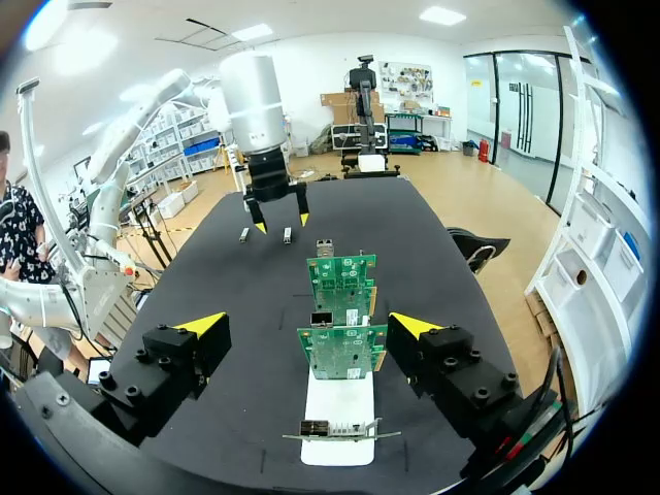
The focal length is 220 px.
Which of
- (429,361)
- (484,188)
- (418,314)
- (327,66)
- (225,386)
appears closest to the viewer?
(429,361)

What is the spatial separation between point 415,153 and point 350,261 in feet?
13.01

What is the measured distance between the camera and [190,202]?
297.6 cm

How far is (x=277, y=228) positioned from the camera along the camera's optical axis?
535 millimetres

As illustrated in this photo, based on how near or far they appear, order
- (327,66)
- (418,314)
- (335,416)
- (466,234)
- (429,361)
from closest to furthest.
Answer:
(429,361) < (335,416) < (418,314) < (466,234) < (327,66)

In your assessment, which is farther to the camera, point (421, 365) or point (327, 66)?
point (327, 66)

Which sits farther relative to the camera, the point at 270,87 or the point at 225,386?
the point at 270,87

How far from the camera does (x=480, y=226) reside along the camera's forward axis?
5.187 feet

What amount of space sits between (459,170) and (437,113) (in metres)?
1.59

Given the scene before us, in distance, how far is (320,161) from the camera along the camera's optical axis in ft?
10.89

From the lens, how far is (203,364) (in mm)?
68

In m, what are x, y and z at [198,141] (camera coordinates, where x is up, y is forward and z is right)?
(2.107, 3.805, -2.505)

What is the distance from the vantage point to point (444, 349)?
61 millimetres

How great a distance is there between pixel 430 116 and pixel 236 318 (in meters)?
4.49

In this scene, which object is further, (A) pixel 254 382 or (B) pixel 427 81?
(B) pixel 427 81

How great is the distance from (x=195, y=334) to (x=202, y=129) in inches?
170.48

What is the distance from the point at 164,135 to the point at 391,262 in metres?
5.57

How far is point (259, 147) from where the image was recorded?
340 mm

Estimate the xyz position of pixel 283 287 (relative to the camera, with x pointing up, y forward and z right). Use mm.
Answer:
(-82, 376, -59)

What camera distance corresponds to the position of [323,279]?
21.6cm

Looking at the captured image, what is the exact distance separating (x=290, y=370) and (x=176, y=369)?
0.24 meters

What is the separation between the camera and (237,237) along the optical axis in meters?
0.53

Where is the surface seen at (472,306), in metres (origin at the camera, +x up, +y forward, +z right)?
(-0.108, 0.275, 0.255)
